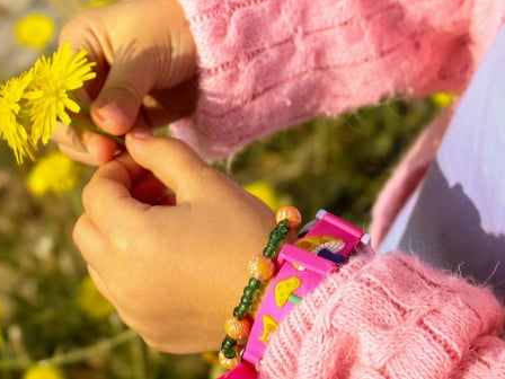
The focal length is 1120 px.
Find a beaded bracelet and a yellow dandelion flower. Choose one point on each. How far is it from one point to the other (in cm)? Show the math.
Beaded bracelet: pixel (255, 287), depth ≈ 29.4 cm
Yellow dandelion flower: pixel (55, 89), depth ≈ 30.7 cm
Offset in the image plane ≈ 7.5 cm
Depth offset = 30.7 - 29.4 = 1.3 cm
Total distance = sqrt(offset in the image plane^2 + depth offset^2) = sqrt(7.5^2 + 1.3^2) = 7.6 cm
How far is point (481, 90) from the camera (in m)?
0.324
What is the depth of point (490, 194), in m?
0.315
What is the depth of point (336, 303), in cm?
27.9
